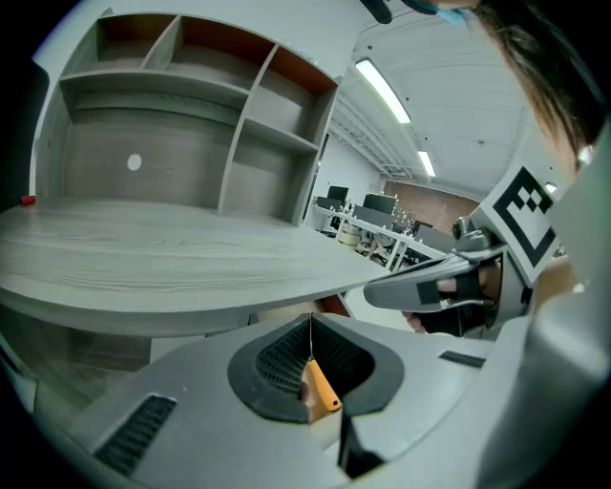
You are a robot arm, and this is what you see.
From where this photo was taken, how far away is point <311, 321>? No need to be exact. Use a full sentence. The scene depth at point <311, 321> is 0.10 meters.
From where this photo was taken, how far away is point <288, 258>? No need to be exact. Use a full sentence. The scene depth at point <288, 258> is 0.23 meters.
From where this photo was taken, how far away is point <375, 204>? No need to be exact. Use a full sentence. The scene depth at point <375, 204> is 2.40 meters.
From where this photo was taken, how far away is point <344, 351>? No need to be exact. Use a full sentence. The scene depth at point <344, 351> is 0.07 meters.
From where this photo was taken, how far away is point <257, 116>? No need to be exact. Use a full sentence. The scene depth at point <257, 116> is 0.38 meters.
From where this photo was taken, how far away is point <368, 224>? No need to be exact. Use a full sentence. The scene depth at point <368, 224> is 2.38 meters.
